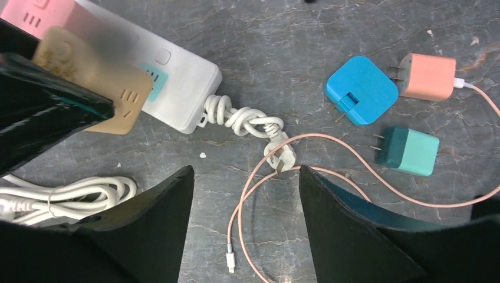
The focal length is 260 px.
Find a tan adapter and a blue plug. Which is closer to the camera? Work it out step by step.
Tan adapter: pixel (65, 56), depth: about 15.9 cm
Blue plug: pixel (359, 88), depth: about 26.3 cm
Depths: 15.9 < 26.3
Closer: tan adapter
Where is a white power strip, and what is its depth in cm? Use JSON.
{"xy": [186, 76], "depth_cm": 26.3}
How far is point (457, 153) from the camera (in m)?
0.266
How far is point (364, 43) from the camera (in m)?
0.285
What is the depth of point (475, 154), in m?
0.265
